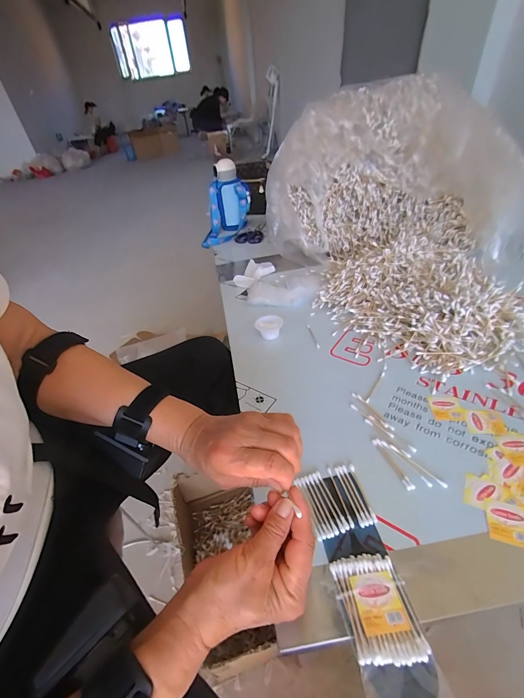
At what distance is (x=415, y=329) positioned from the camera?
0.523 m

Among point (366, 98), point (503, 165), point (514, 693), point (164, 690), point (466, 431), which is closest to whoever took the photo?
point (164, 690)

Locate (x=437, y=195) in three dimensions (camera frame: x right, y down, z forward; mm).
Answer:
(407, -354, 752)

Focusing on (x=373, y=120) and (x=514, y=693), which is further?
(x=373, y=120)

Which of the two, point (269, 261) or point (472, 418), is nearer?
point (472, 418)

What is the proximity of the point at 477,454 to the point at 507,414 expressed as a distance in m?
0.088

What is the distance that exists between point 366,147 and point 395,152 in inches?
2.59

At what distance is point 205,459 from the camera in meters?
0.256

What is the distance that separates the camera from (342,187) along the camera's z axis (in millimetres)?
764

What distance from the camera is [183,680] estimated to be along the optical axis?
182 mm

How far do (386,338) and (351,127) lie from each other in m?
0.500

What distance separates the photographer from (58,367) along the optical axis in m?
0.280

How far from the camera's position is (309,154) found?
777mm

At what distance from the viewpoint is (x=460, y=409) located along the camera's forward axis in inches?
16.96

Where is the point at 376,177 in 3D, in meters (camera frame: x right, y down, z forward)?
(0.260, -0.391, 0.737)

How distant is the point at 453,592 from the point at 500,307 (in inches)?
17.81

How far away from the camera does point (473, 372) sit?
479 mm

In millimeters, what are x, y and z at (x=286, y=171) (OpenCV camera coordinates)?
(58, -444, 799)

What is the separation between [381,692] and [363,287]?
1.884ft

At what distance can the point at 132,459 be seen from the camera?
1.017ft

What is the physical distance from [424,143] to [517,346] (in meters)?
0.499

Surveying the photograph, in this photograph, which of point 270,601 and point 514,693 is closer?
point 270,601

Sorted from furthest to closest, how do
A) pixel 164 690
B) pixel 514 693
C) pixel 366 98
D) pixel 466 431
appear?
pixel 366 98
pixel 514 693
pixel 466 431
pixel 164 690
